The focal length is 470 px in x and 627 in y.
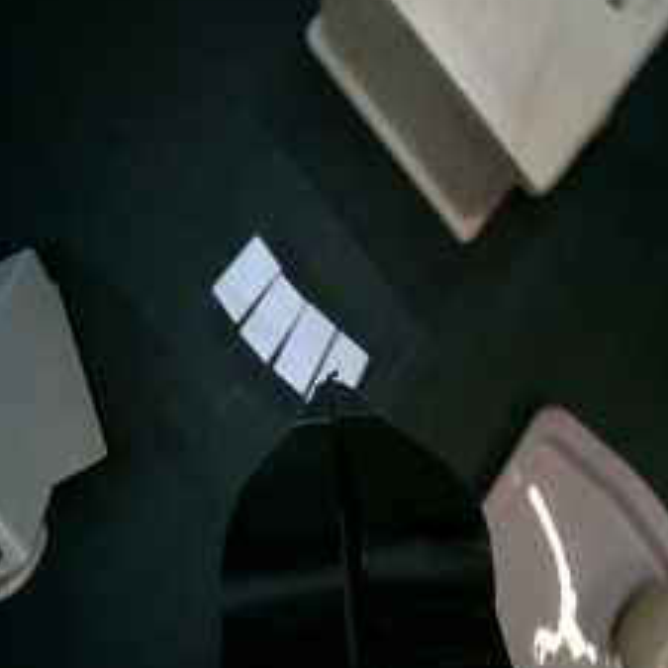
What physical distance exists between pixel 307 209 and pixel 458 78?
0.125 metres

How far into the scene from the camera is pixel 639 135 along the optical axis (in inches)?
12.82

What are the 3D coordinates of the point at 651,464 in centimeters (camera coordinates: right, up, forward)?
(22.1, -6.8, 32.6)

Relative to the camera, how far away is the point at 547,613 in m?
0.317

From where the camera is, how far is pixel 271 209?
31.9cm

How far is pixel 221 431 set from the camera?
1.036ft

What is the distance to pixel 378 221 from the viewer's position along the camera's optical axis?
0.321m

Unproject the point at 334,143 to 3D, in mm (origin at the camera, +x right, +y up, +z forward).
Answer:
(0, 98, 322)

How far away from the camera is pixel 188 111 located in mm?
318

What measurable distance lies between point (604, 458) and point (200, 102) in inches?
12.96

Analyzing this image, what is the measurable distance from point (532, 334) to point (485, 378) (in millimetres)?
40

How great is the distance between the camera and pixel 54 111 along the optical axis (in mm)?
313

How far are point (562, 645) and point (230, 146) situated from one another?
34.3cm

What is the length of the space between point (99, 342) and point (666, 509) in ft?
1.319

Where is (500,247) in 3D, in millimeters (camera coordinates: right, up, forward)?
(114, 44, 323)

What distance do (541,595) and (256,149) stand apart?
30.0 centimetres

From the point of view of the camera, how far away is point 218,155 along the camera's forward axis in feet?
1.044

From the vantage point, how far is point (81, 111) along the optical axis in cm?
31.5
